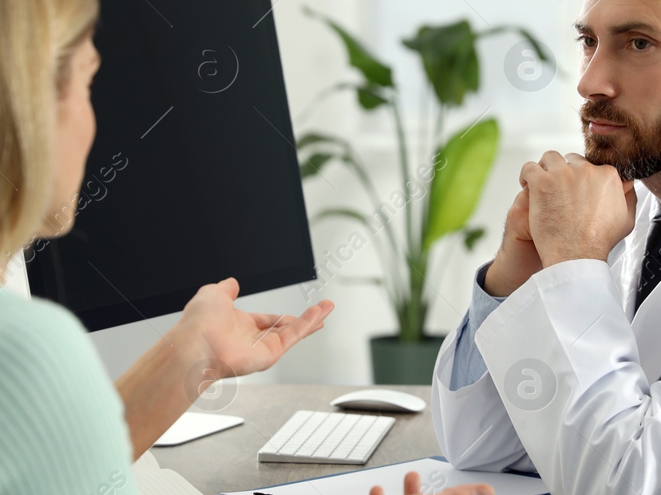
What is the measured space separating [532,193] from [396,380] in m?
2.17

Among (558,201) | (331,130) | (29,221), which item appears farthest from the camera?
(331,130)

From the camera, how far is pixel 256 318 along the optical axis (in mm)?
1176

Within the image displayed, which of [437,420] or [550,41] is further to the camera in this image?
[550,41]

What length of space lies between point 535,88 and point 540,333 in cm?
292

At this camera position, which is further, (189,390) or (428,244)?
(428,244)

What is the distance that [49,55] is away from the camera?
676 mm

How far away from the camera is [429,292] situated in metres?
3.79

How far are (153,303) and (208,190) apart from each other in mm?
171

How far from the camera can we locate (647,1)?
1382 mm

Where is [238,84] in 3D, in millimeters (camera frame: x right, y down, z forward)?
(-121, -214, 1365)

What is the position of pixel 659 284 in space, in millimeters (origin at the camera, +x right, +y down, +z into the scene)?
(411, 47, 1285)

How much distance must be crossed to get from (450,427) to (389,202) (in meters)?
2.59

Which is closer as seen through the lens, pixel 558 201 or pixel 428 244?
pixel 558 201

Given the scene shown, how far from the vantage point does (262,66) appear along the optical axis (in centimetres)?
140

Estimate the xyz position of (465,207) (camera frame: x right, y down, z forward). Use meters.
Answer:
(0.43, -0.13, 3.29)

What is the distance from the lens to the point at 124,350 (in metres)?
2.28

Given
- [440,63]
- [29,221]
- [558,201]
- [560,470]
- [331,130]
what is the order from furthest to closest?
[331,130] → [440,63] → [558,201] → [560,470] → [29,221]

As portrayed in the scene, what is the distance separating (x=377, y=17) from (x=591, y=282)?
290 cm

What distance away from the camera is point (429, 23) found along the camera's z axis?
3820mm

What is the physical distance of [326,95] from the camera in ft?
12.4

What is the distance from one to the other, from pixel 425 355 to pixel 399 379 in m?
0.12

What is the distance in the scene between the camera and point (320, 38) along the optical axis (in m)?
3.80
